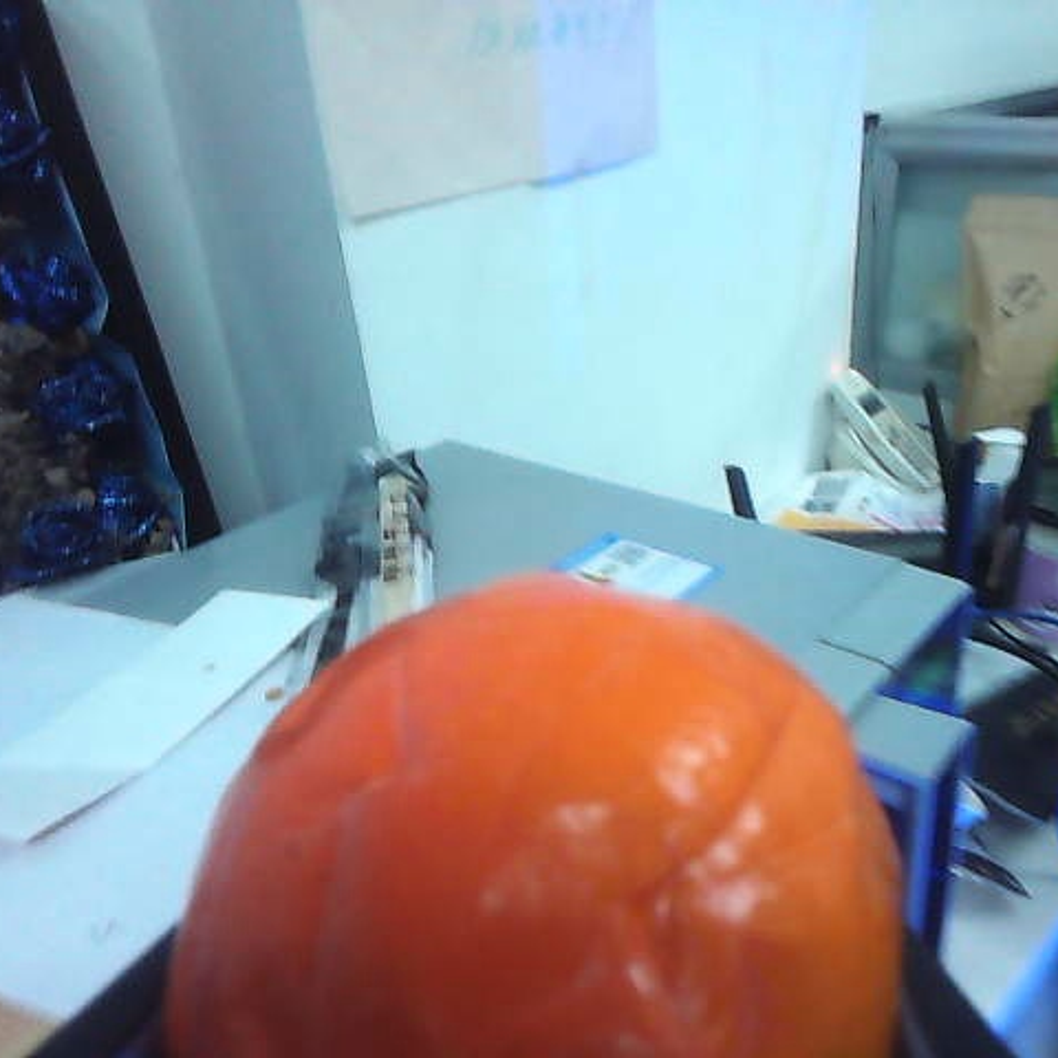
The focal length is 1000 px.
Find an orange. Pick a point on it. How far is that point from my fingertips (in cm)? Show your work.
Where the fingertips would meet: pixel (540, 932), depth ≈ 9.5 cm
Orange: pixel (545, 829), depth ≈ 7.5 cm
Forward = object depth - fingertip depth = 7.5 - 9.5 = -2.0 cm
Right of the fingertips ≈ 0.2 cm
Down from the fingertips ≈ -1.5 cm
Distance = √(forward² + right² + down²) = √((-2.0)² + 0.2² + (-1.5)²) = 2.5 cm
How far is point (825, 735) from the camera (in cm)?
9.4
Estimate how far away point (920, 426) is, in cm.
108.1
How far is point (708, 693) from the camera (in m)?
0.09
